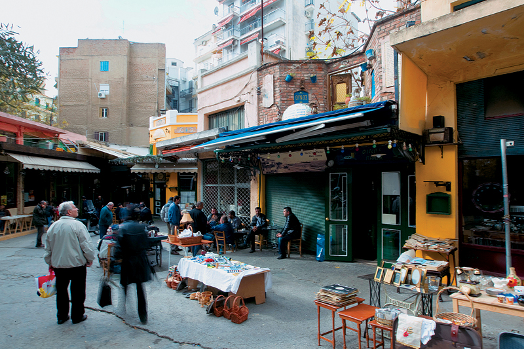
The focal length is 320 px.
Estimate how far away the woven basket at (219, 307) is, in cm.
534.8
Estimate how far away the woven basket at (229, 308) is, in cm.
521.1
